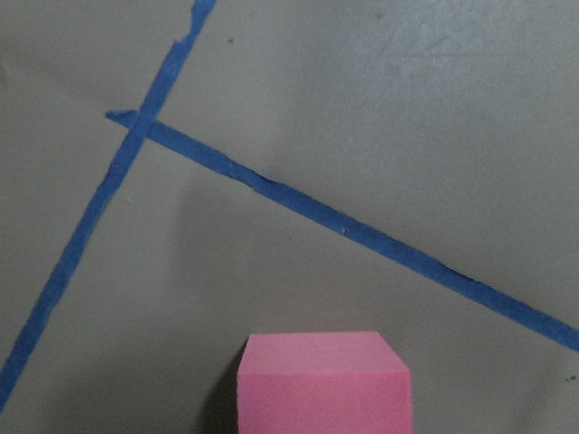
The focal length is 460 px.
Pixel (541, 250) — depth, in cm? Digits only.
22.0
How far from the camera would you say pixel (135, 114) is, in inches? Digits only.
8.8
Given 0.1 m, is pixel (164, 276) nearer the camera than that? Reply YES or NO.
NO
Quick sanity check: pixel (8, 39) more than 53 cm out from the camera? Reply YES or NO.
NO
